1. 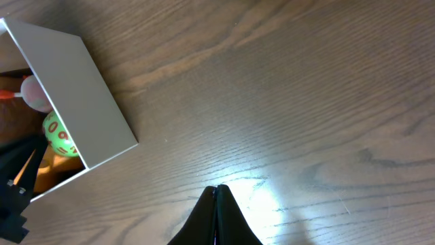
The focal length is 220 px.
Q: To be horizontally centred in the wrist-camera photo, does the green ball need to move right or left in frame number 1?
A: Right.
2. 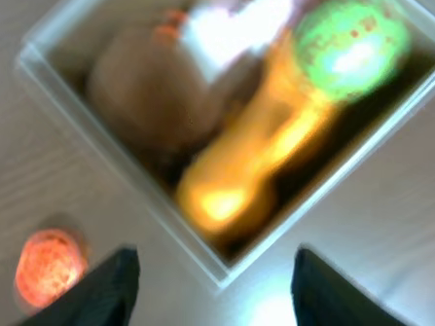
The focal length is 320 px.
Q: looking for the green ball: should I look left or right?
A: Right.
